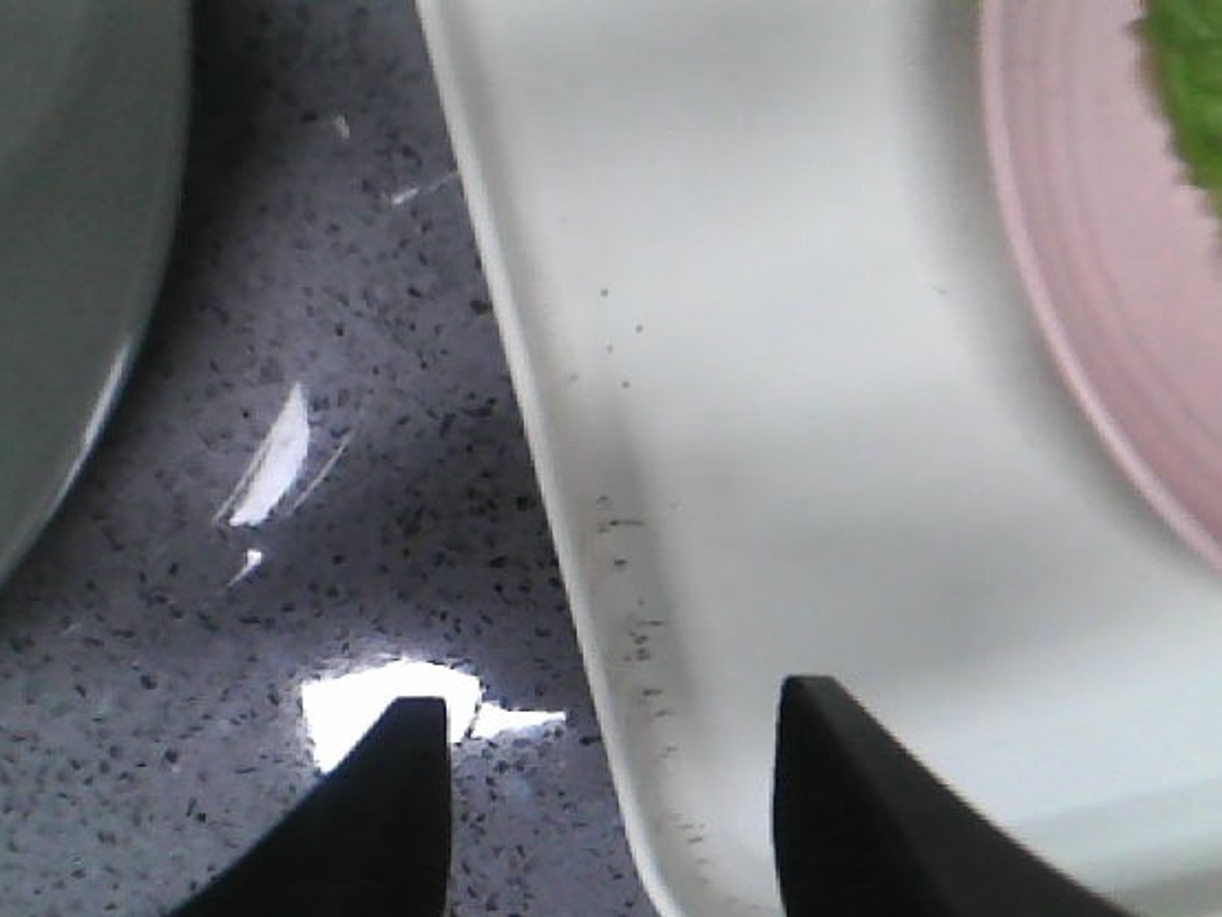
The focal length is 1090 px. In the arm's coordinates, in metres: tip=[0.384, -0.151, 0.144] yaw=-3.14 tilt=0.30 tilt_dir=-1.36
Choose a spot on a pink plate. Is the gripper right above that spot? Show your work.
Pink plate: at (1198, 359)
Where the gripper would land: (624, 629)
Error right in the image ≈ 0.089 m
Error up in the image ≈ 0.047 m
Image right, in the arm's axes = (cos(yaw), sin(yaw)) = (cos(-3.14), sin(-3.14)) = (-1.000, -0.002)
Image up, in the arm's axes = (-sin(yaw), cos(yaw)) = (0.002, -1.000)
Move = error right * image right + error up * image up = 0.089 * (-1.000, -0.002) + 0.047 * (0.002, -1.000) = (-0.089, -0.047) m
New position = tip + move = (0.384, -0.151) + (-0.089, -0.047) = (0.295, -0.198) m
Distance to move = sqrt((-0.089)^2 + (-0.047)^2) = 0.101 m
Lined up (within 0.02 m)? 0.101 >= 0.02, so no
